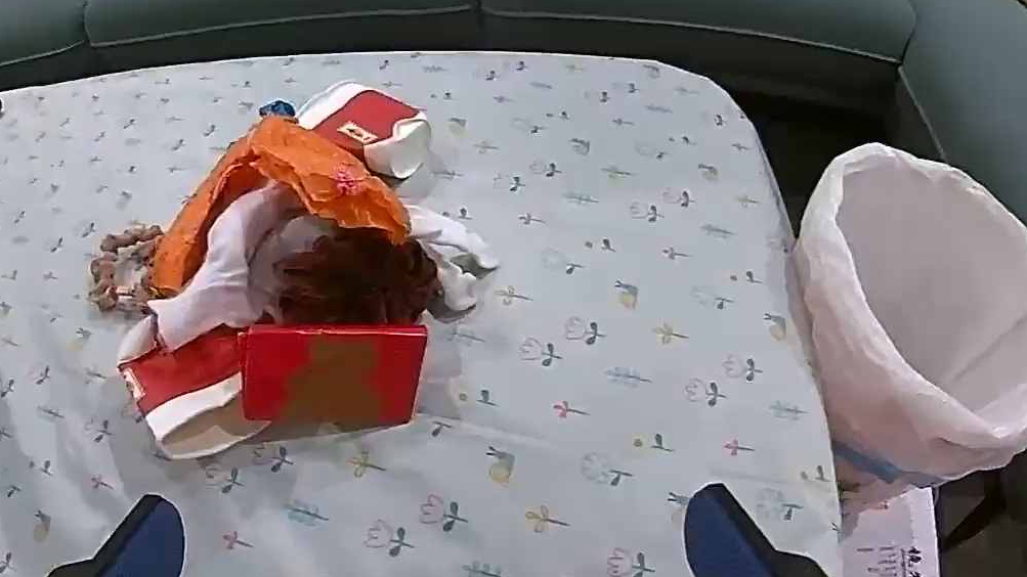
[INFO] the red box near (304, 373)/the white bag near (941, 333) closer to camera: red box
[INFO] true length of the red box near (304, 373) (inches): 4
